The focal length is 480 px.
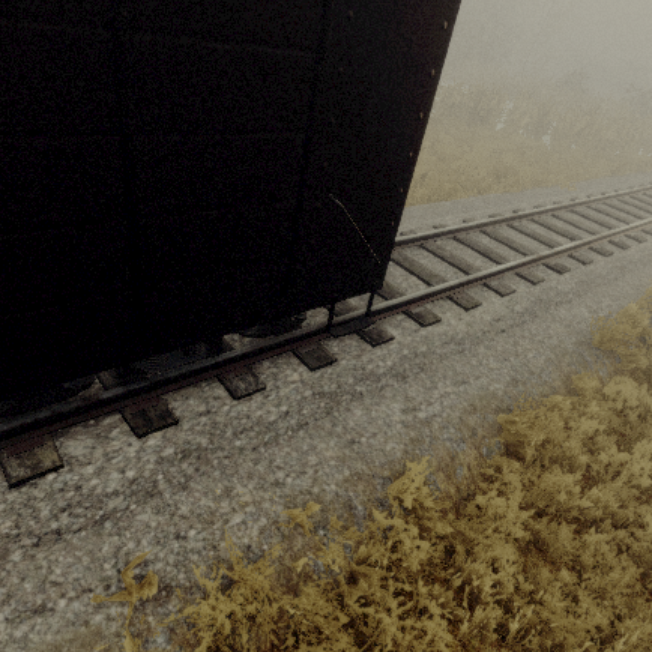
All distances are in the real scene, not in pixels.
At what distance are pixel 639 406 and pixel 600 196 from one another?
912 centimetres

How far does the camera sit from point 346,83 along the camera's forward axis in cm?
356

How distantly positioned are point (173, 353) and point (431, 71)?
3.46 m

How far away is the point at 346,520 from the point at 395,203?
121 inches

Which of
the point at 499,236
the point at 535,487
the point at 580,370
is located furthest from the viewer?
the point at 499,236

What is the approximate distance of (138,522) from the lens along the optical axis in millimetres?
4012

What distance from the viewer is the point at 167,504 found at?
4191mm

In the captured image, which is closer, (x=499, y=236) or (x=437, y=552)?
(x=437, y=552)

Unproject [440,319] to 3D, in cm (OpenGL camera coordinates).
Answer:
(172, 9, -714)

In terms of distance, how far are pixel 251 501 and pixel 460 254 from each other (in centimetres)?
670

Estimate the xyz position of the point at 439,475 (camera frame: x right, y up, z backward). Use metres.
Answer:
(1.25, -1.65, -5.21)

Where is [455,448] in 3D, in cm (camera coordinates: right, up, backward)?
(150, -143, -549)

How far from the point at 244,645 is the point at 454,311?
5.46 meters

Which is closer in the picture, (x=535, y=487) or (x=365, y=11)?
(x=365, y=11)

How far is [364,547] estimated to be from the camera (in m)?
4.32

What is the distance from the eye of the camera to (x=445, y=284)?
7.68 meters

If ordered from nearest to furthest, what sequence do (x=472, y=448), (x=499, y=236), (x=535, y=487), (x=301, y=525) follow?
(x=301, y=525), (x=535, y=487), (x=472, y=448), (x=499, y=236)

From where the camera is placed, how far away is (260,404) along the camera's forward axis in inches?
203

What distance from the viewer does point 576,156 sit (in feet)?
63.4

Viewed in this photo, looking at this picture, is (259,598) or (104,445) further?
(104,445)

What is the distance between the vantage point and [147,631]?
344 cm

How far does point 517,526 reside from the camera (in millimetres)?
4503

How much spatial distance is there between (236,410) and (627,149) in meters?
25.2
